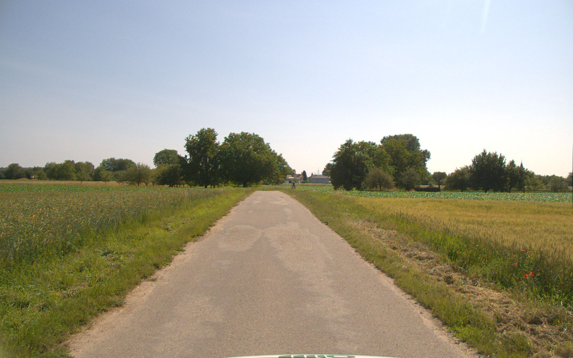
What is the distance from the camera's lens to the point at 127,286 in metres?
6.36

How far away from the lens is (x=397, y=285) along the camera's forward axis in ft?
22.9

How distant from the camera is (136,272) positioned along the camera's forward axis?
7.13 m

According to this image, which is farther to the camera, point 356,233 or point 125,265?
point 356,233

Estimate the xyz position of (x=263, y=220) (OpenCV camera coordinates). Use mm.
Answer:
(-965, 1462, 16572)

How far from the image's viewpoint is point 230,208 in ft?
74.7

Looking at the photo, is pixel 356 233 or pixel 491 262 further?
pixel 356 233

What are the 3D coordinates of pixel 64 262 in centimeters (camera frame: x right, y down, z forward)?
(-359, 130, 763)

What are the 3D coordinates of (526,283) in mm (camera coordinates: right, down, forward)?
(3136, 1362, 6409)

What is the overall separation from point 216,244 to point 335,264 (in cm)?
337

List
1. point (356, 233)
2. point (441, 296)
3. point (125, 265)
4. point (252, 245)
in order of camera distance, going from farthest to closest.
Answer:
point (356, 233)
point (252, 245)
point (125, 265)
point (441, 296)

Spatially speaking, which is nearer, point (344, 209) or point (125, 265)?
point (125, 265)

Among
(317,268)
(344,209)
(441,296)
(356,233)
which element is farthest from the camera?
(344,209)

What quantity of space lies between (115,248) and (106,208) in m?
4.21

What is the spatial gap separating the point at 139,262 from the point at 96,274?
0.90 m

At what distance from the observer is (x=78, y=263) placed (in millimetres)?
7932

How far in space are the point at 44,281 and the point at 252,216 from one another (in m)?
12.4

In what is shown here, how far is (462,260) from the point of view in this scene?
8384mm

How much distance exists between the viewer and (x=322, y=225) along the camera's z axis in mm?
15411

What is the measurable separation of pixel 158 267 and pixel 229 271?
4.05 feet

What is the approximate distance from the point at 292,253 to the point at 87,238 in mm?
4098

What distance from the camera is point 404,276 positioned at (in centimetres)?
727

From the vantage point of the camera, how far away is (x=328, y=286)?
22.3 ft
